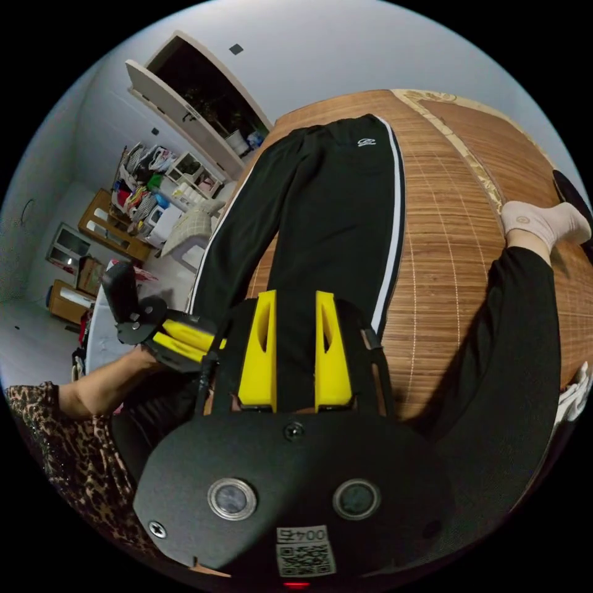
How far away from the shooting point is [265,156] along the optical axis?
0.609m

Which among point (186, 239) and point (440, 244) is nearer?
point (440, 244)

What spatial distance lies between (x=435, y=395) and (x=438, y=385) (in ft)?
0.054

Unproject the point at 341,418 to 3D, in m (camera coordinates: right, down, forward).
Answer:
(0.015, 0.039, 0.049)

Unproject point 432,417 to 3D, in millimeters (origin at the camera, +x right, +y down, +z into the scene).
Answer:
(213, 184, 185)

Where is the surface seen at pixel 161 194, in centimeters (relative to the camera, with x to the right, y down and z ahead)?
(-227.6, -179.1, 200.2)

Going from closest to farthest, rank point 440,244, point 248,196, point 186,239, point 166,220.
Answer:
point 440,244 < point 248,196 < point 186,239 < point 166,220

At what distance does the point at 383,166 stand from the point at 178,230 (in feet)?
4.194

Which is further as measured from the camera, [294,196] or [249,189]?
[249,189]

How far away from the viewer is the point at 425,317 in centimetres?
24.2

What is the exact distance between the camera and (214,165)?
2207 millimetres

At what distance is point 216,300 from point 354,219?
0.414m

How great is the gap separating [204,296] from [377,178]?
1.946 ft

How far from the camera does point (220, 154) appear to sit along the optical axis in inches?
73.62

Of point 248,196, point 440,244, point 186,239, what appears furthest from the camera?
point 186,239

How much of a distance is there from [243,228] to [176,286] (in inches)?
93.38

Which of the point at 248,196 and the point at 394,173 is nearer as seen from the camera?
the point at 394,173

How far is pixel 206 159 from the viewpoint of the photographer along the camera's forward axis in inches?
81.03

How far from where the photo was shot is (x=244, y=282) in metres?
0.431

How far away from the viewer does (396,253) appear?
0.947ft

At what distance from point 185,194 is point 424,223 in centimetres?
318.9

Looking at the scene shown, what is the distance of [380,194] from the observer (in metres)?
0.331

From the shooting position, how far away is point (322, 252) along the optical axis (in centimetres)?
35.1
